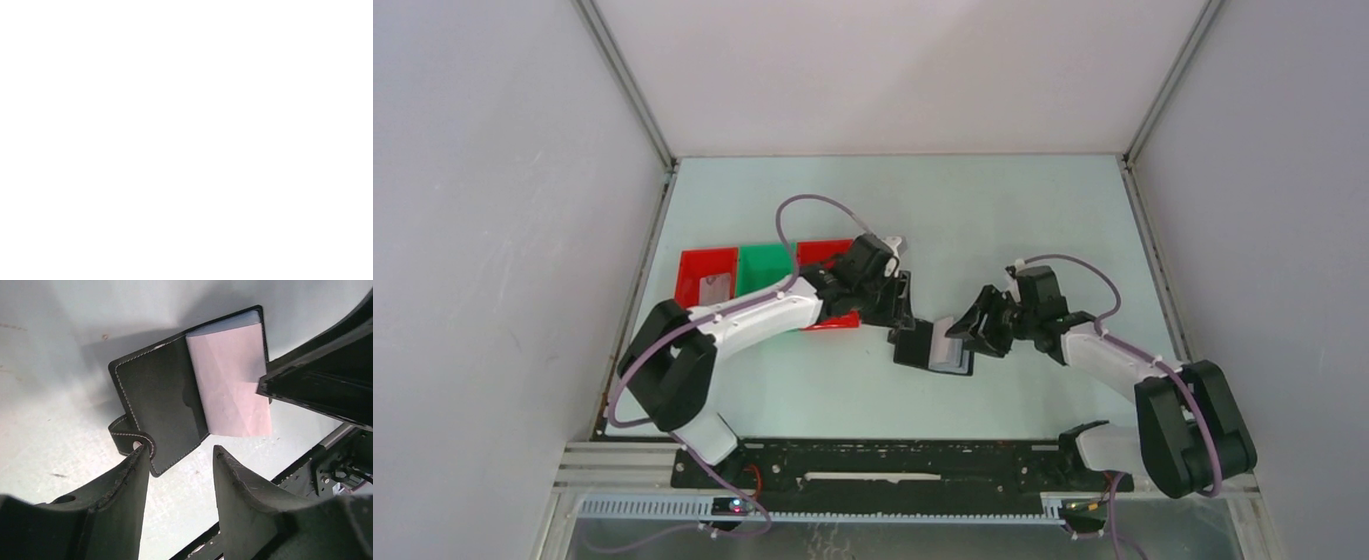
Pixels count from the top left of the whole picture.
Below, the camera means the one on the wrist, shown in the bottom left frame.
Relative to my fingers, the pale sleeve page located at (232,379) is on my right.
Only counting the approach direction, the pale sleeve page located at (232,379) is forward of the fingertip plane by 7.5 centimeters.
